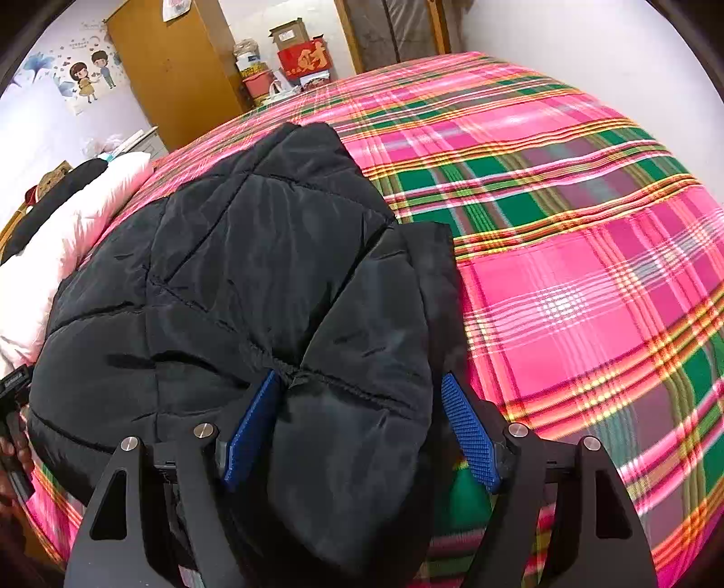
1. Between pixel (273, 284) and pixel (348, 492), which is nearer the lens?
Pixel (348, 492).
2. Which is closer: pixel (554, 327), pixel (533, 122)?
Pixel (554, 327).
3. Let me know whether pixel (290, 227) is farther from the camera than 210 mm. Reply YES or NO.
NO.
